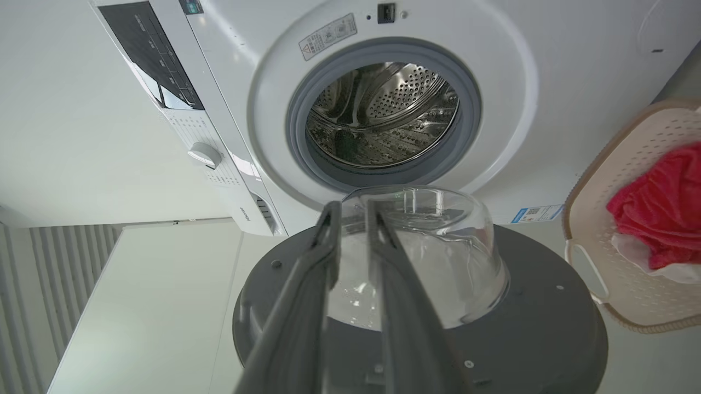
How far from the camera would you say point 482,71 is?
1.310 feet

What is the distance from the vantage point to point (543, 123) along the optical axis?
453 mm

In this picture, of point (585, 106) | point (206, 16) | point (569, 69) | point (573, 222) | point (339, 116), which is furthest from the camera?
point (339, 116)

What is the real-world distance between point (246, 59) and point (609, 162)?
57.7 centimetres

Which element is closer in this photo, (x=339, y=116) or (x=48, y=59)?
(x=48, y=59)

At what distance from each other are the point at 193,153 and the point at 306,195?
240 millimetres

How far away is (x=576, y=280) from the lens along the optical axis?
0.321 meters

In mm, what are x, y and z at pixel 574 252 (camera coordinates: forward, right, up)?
(480, 415, -105)

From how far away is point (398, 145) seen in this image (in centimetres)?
85.2

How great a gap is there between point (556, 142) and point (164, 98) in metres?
0.678

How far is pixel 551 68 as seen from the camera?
0.376m

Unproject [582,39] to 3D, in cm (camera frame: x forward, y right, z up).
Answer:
(34.6, 31.6, 21.0)

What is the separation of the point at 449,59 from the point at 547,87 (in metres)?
0.163

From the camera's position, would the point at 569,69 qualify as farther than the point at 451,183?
No

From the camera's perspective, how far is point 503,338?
0.252m

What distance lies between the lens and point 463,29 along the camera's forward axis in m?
0.352

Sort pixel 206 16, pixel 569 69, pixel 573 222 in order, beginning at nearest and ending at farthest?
pixel 206 16 → pixel 569 69 → pixel 573 222

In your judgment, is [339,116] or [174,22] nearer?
[174,22]

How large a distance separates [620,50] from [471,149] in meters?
0.247

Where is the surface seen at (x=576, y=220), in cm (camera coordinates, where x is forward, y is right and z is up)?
(49.3, 43.0, -4.8)

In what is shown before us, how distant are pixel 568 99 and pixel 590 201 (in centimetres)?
19.6

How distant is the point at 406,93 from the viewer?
84.0 cm

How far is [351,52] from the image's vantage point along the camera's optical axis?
37.2 cm
